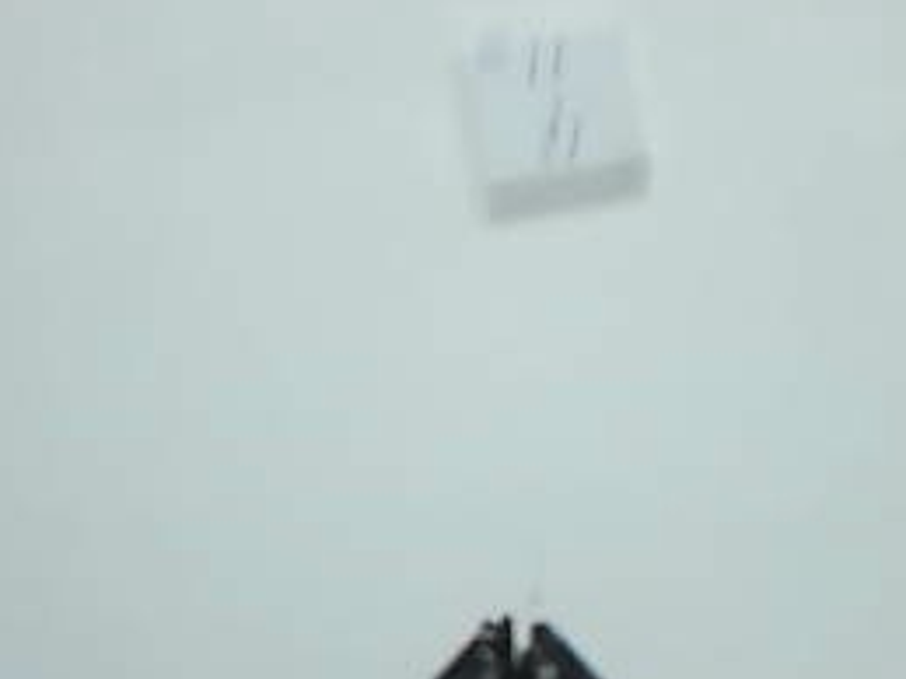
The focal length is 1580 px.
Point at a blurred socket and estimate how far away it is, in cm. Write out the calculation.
Position in the image: (550, 106)
Edge pixels: (536, 28), (566, 211)
Span in the image = sqrt((566 - 536)**2 + (211 - 28)**2) = 185 px
True span ~ 9.6 cm
Depth = focal length * true span / span in the image = 1580 * 9.6 / 185 = 82.0 cm
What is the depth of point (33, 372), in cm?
81.2
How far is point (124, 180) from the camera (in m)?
0.810
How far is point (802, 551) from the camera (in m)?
0.838
